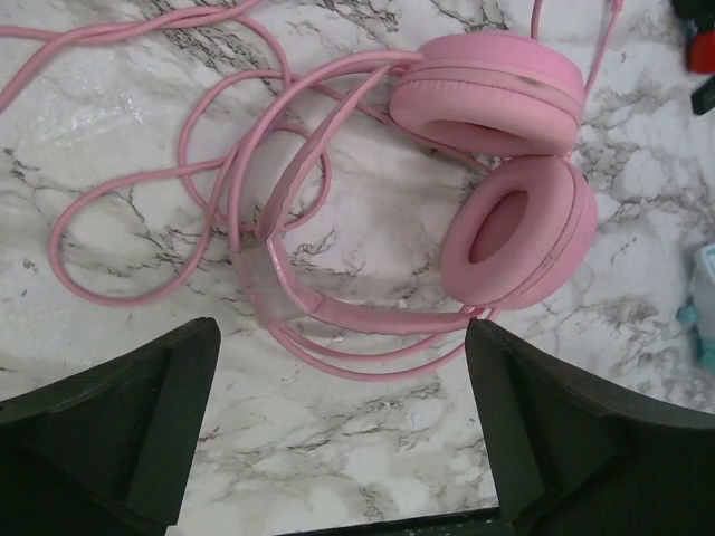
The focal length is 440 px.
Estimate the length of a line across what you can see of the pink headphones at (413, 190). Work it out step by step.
Physical size ≈ 25.9 cm
Edges: (92, 190), (589, 190)
Size in the image = 589 - 92 = 497 px
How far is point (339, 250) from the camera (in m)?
0.288
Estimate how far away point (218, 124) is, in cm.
24.1
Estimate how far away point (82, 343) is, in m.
0.231
